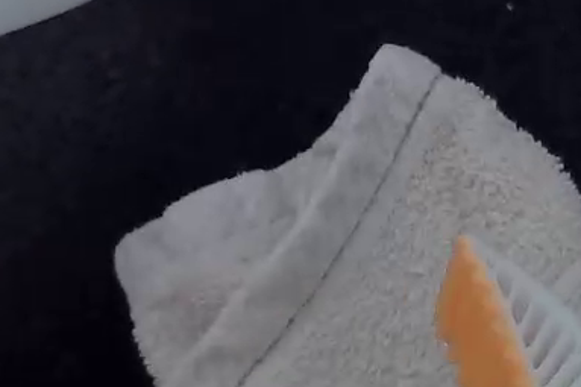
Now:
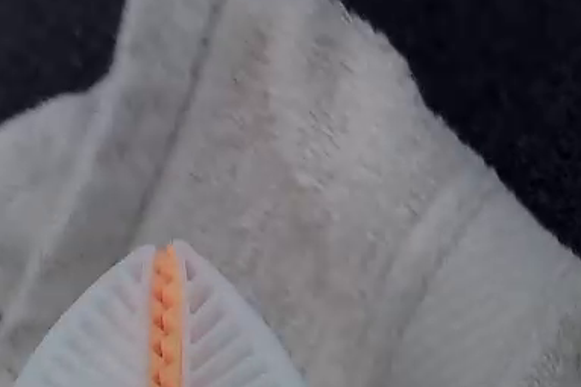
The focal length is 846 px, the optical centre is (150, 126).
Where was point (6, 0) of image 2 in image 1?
[62, 56]
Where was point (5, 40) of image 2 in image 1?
[66, 99]
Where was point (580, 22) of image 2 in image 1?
out of view
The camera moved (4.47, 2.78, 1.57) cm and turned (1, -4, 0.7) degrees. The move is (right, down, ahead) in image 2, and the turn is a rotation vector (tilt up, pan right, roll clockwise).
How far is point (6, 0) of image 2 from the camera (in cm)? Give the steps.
In image 1: (62, 56)
Lens distortion: small
With the camera's turn undone = (62, 56) rotated by (-1, 4, -0.7) degrees = (121, 72)
Parallax in x = 121 - 6 = 115 px
Pixels from centre = 121 - 150 = -29 px
Depth = (focal length * move right - pixels from centre * move ahead) / parallax = (846 * 4.47 - (-29) * 1.57) / 115 = (3781.62 - (-45.53)) / 115 = 3827.15 / 115 = 33.3 cm
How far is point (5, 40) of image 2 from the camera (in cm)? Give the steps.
In image 1: (66, 99)
Lens distortion: small
With the camera's turn undone = (66, 99) rotated by (-1, 4, -0.7) degrees = (125, 115)
Parallax in x = 125 - 5 = 120 px
Pixels from centre = 125 - 150 = -25 px
Depth = (focal length * move right - pixels from centre * move ahead) / parallax = (846 * 4.47 - (-25) * 1.57) / 120 = (3781.62 - (-39.25)) / 120 = 3820.87 / 120 = 31.8 cm
